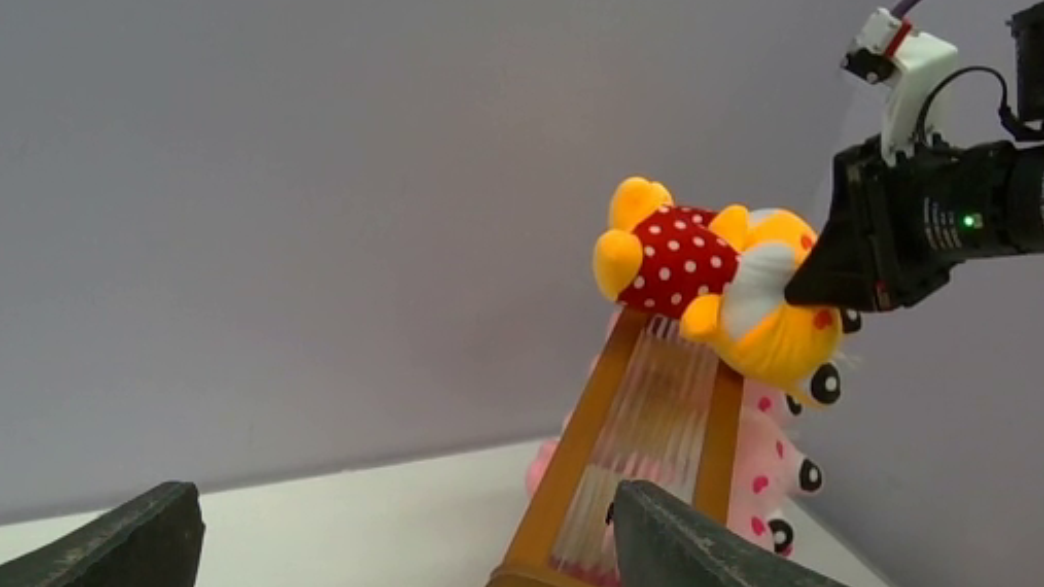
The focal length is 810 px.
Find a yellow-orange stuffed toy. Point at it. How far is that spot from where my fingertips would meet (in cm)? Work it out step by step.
Where the fingertips would meet: at (406, 495), depth ~ 14.9 cm
Yellow-orange stuffed toy: at (709, 270), depth ~ 56.2 cm
Forward = object depth - fingertip depth = 56.2 - 14.9 = 41.3 cm
Right of the fingertips ~ 19.5 cm
Down from the fingertips ~ -11.2 cm
Distance = sqrt(forward**2 + right**2 + down**2) = sqrt(41.3**2 + 19.5**2 + (-11.2)**2) = 47.0 cm
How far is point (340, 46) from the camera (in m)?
0.636
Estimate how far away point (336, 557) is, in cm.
77.6
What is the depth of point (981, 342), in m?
0.807
